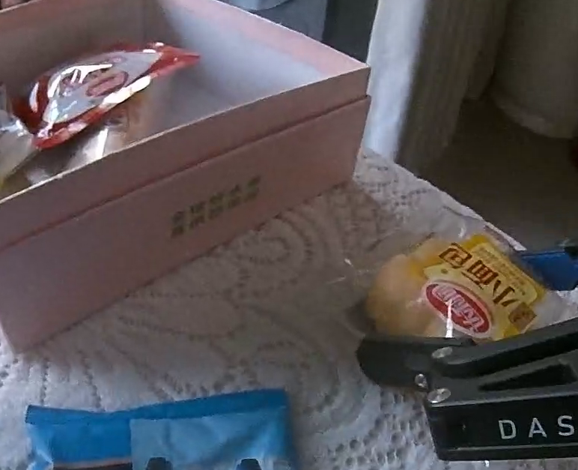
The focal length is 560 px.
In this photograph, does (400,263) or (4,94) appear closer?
(400,263)

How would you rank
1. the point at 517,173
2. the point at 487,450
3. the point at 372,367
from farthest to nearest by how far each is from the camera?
the point at 517,173 > the point at 372,367 > the point at 487,450

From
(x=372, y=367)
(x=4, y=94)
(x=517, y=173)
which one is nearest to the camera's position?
(x=372, y=367)

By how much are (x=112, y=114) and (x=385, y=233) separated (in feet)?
0.48

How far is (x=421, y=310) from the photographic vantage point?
0.664ft

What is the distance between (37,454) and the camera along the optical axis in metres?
0.16

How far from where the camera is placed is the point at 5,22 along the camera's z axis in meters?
0.30

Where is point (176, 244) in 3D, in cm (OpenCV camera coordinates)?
(-4.6, 0.4, 22.7)

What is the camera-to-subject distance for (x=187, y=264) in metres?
0.24

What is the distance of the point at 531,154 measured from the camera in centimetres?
148.6

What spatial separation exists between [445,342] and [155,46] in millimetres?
226

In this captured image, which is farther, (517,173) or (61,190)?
(517,173)

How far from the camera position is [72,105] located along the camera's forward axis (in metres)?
0.26

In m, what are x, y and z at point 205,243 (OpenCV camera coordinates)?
(-0.036, 0.004, 0.241)

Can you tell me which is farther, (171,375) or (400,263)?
(400,263)

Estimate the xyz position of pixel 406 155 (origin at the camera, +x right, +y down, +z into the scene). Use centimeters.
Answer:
(23.3, -16.1, 109.2)

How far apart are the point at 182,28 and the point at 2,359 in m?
0.25

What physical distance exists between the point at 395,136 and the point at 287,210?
79.5 centimetres

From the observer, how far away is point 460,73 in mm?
1197

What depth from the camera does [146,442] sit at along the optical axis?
0.538 feet

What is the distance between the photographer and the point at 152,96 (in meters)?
0.28

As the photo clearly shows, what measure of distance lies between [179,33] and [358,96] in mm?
153

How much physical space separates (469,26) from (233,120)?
42.57 inches
